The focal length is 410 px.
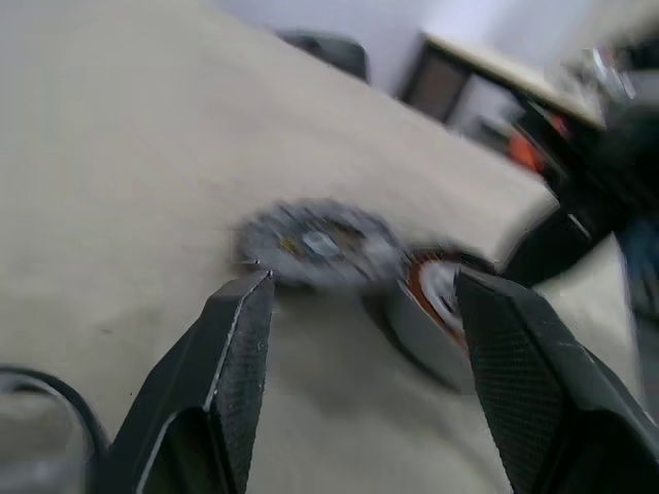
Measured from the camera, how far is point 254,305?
0.273 ft

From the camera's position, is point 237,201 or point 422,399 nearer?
point 422,399

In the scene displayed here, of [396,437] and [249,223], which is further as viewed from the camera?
[249,223]

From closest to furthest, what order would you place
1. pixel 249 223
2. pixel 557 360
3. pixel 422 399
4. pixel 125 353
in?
pixel 557 360 < pixel 125 353 < pixel 422 399 < pixel 249 223

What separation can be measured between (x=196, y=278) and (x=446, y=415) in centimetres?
13.1

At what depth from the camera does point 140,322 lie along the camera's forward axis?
0.165 meters

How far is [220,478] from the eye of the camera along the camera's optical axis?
2.51 inches

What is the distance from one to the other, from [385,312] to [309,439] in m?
0.087

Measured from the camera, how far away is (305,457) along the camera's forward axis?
0.142m

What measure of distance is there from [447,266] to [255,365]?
0.177 metres

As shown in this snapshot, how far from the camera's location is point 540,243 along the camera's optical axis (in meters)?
0.175

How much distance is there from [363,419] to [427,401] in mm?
36

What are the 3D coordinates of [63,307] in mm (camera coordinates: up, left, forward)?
(-23, 105, 158)

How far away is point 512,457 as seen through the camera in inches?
2.89

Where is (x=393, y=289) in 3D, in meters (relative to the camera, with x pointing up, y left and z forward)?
(-0.021, -0.032, 0.209)

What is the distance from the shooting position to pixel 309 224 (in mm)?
244

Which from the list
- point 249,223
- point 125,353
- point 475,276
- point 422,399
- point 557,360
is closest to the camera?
point 557,360

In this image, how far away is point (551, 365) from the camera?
2.47 inches

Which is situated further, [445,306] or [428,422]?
[445,306]

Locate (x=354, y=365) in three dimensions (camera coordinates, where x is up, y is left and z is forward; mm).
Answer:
(-53, -11, 184)

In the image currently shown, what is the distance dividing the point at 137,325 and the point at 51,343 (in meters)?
0.029

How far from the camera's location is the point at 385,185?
0.351m

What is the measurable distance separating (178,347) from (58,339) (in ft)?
0.361
